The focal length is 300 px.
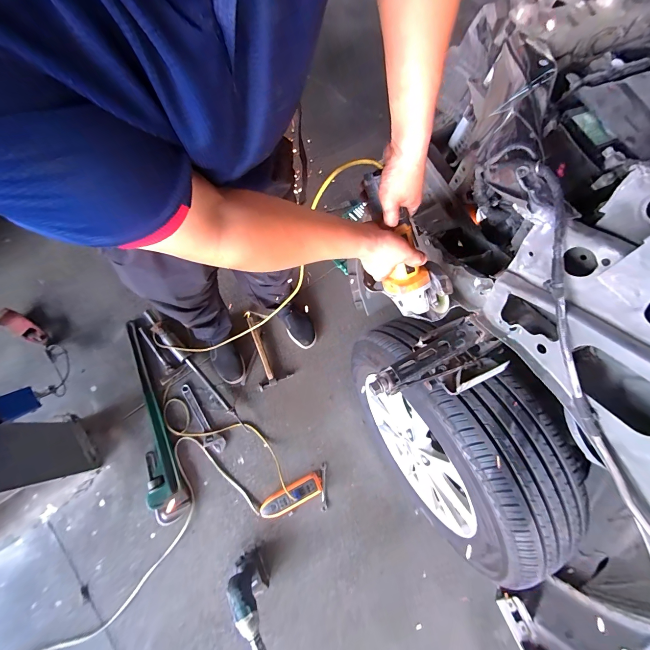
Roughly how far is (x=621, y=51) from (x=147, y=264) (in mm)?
1105

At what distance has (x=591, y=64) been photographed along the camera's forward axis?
0.641m

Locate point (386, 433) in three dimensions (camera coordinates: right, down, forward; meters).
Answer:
(0.220, 0.390, 1.108)

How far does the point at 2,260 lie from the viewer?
1183mm

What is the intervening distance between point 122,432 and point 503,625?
1508mm

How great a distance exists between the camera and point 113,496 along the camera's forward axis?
3.405 ft

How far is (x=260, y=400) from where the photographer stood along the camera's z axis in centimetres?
118.5

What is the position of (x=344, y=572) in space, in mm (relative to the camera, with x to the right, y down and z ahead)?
(64, 842, 1051)

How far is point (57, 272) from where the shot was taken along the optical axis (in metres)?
1.217

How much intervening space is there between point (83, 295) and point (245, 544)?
45.79 inches

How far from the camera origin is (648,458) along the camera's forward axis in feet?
1.249

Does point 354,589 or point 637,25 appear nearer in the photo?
point 637,25

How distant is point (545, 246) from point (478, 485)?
1.471 ft

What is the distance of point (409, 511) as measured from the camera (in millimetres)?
1132

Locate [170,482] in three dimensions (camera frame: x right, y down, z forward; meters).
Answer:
(-0.543, 0.547, 1.044)

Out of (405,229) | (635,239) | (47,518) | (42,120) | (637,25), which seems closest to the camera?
(42,120)

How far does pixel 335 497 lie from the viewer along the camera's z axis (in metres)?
1.129

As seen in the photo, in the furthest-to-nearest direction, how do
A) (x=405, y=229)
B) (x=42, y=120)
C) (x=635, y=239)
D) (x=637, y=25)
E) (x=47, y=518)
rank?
(x=47, y=518) → (x=637, y=25) → (x=405, y=229) → (x=635, y=239) → (x=42, y=120)

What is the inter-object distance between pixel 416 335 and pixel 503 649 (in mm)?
1134

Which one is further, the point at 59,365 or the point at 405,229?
the point at 59,365

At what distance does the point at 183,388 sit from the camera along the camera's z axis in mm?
1174

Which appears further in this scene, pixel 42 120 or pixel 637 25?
pixel 637 25

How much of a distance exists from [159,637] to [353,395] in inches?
39.61
